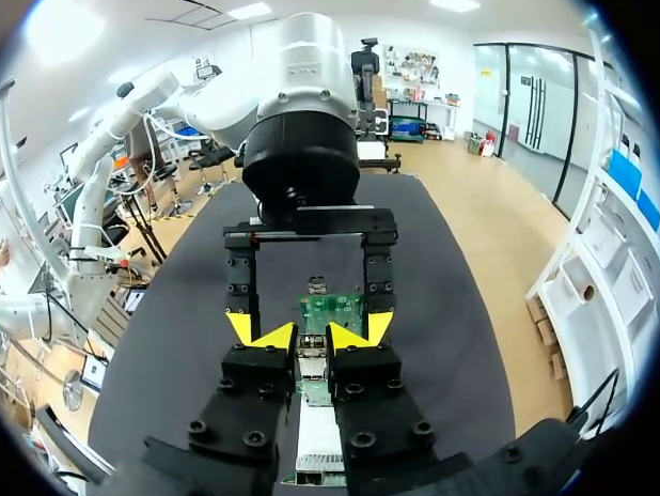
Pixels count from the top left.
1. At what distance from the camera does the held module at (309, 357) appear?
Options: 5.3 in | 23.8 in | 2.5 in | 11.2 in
5.3 in
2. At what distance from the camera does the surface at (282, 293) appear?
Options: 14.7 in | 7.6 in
14.7 in
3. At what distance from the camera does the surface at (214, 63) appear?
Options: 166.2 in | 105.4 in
105.4 in
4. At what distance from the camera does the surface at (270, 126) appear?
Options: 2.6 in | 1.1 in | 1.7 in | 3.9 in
3.9 in
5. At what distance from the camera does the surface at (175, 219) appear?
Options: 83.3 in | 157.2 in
83.3 in
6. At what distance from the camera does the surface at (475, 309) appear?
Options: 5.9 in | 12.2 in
12.2 in
